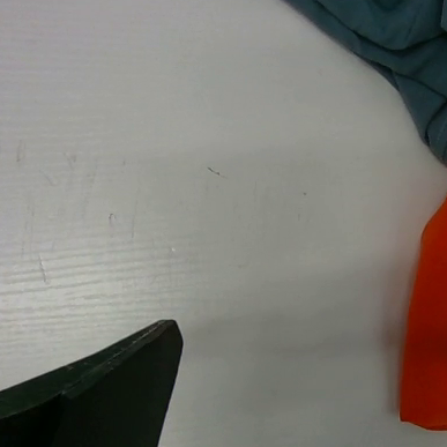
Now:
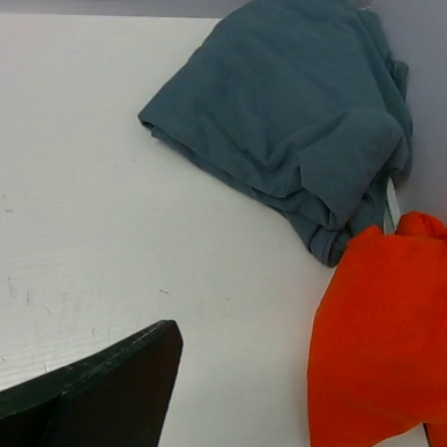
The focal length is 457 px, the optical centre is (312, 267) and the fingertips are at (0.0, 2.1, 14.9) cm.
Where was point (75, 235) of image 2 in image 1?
[92, 72]
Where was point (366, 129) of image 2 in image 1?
out of view
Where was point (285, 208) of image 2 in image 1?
[399, 69]
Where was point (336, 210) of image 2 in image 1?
out of view
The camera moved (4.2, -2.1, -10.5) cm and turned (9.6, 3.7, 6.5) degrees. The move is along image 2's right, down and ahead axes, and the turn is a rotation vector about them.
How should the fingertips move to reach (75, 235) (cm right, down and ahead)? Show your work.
In image 1: (92, 72)
Lens distortion: small
Without the rotation = (92, 72) rotated by (-9.6, -3.7, -6.5) degrees = (51, 179)
Parallax in y = 179 - 235 = -56 px
Pixels from centre = 179 - 267 = -88 px
Depth = (focal length * move down - pixels from centre * move ahead) / parallax = (457 * (-2.1) - (-88) * (-10.5)) / (-56) = (-959.7 - 924) / (-56) = -1883.7 / (-56) = 33.6 cm
Right of the camera ~ -17.6 cm
Down from the camera ~ -2.4 cm
Offset = (right, down, depth) - fingertips = (-17.6, -2.4, 33.6) - (0.0, 2.1, 14.9) = (-17.6, -4.5, 18.7) cm
Between the fingers? no
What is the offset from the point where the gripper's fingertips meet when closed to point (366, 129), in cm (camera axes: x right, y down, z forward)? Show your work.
In image 1: out of view, so can't triangulate
Depth ~ 33.6 cm
Right of the camera = (x - centre x) * depth / focal length = (366 - 312) * 33.6 / 457 = 4.0 cm
Down from the camera = (y - centre y) * depth / focal length = (129 - 267) * 33.6 / 457 = -10.1 cm
Offset = (right, down, depth) - fingertips = (4.0, -10.1, 33.6) - (0.0, 2.1, 14.9) = (4.0, -12.2, 18.7) cm
Between the fingers? no
